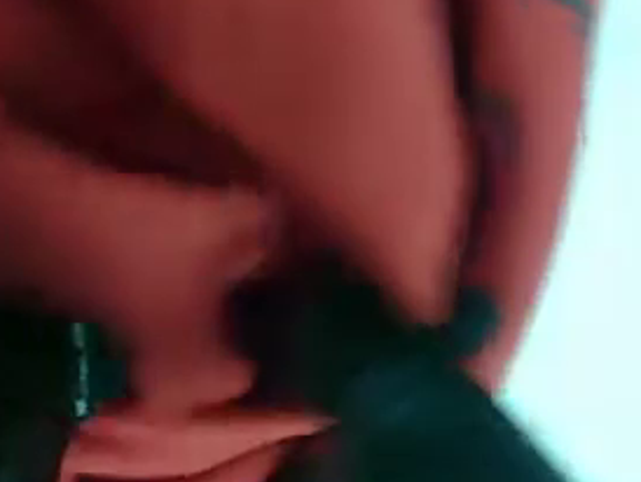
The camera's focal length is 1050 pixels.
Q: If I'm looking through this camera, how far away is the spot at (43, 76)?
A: It's 12.5 centimetres away.
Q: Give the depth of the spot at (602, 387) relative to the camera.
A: It's about 17.7 centimetres away.
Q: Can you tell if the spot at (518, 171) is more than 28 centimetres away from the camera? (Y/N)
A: N
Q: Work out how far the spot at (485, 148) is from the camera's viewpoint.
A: Around 12.8 centimetres.
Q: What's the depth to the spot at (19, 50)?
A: About 12.3 centimetres.
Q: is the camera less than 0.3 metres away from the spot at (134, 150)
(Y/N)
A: Y
